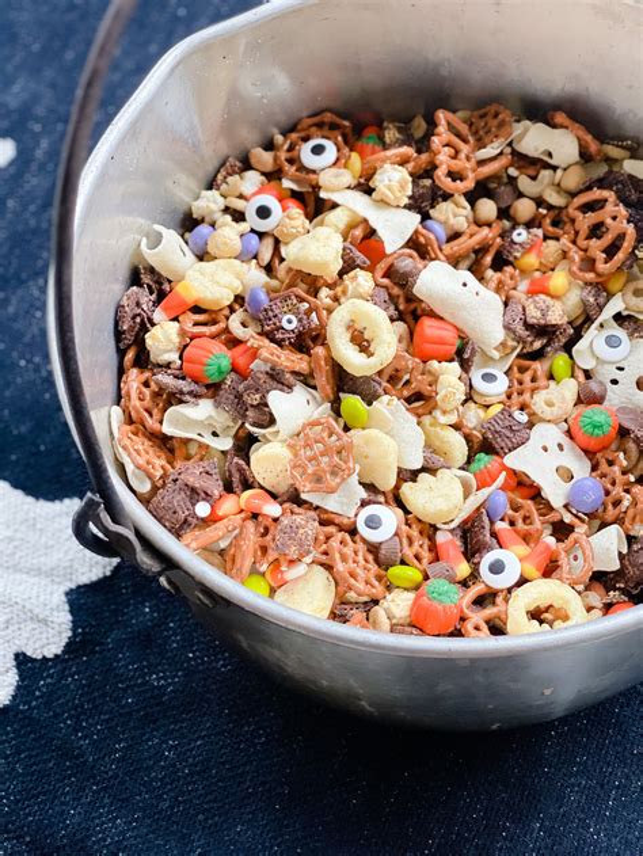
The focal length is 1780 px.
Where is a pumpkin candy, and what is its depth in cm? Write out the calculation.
Location: (594, 428)
Edge pixels: (573, 438), (616, 417)
Apparent size = sqrt((616 - 573)^2 + (438 - 417)^2) = 48 px
True size ≈ 1.9 cm
Distance = focal length * true size / apparent size = 1780 * 1.9 / 48 = 70.5 cm
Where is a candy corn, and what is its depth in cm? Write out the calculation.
Location: (452, 554)
Edge pixels: (438, 529), (465, 578)
Apparent size = sqrt((465 - 438)^2 + (578 - 529)^2) = 56 px
True size ≈ 2.1 cm
Distance = focal length * true size / apparent size = 1780 * 2.1 / 56 = 66.8 cm
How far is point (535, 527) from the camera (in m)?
0.68
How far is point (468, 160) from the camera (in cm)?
73.4
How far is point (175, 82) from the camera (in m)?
0.70
